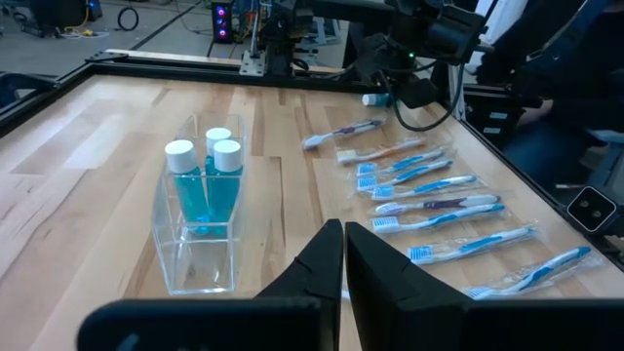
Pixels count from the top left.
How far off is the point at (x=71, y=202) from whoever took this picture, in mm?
Its depth is about 330 millimetres.
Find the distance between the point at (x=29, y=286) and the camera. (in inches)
Looks like 9.9 inches.
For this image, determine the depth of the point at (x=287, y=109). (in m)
Its depth is about 0.591 metres.
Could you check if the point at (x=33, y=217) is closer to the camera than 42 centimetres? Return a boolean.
True
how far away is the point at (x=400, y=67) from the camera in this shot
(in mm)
528 millimetres, roughly.
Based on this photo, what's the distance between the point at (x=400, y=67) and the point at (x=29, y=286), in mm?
Around 538 millimetres, point to point.
